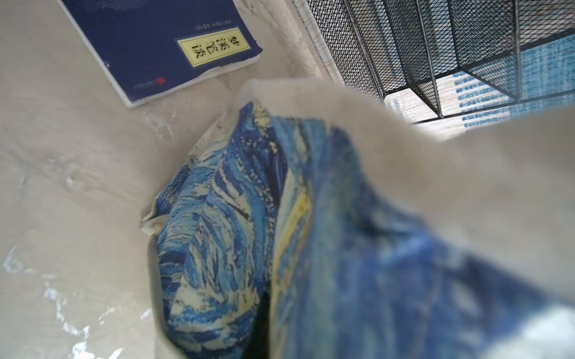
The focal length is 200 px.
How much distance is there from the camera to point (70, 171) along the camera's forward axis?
6.74 inches

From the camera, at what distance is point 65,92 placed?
6.80 inches

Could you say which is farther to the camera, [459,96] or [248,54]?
[459,96]

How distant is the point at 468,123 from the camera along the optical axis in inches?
15.66

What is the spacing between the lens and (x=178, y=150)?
227mm

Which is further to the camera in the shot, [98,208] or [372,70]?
[372,70]

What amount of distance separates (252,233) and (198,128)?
0.19 m

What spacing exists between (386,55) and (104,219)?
48.4 cm

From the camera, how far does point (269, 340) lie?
6.7 centimetres

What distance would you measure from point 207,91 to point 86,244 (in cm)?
19.1

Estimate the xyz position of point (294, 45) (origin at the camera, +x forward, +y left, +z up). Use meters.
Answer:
(0.374, -0.029, 0.226)

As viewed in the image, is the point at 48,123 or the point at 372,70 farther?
the point at 372,70

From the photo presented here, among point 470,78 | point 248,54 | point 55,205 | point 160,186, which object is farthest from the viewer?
point 470,78

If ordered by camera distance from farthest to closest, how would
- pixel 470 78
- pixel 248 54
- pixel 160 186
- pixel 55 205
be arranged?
pixel 470 78 > pixel 248 54 > pixel 160 186 > pixel 55 205

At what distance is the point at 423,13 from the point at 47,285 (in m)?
0.56

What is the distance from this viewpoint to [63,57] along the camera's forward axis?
0.567ft

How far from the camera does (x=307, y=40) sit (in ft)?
1.31

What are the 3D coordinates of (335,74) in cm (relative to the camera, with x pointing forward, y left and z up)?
(43.7, -12.4, 20.4)

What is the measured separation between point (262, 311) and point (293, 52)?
0.39m

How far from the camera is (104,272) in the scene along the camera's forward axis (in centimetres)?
18.0

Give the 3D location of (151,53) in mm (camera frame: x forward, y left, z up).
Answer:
(212, 135, 120)

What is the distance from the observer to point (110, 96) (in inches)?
7.55

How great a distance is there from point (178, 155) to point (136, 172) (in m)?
0.04
